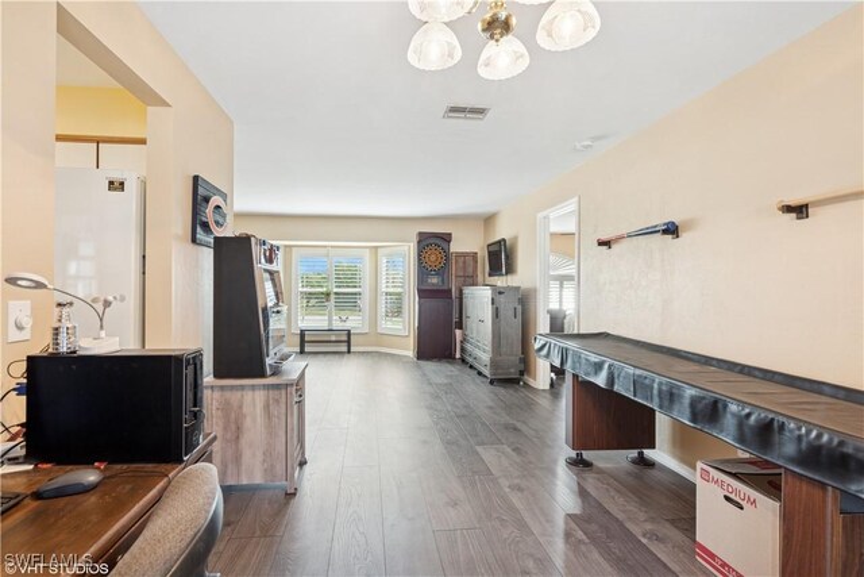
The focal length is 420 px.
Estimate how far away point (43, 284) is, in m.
1.317
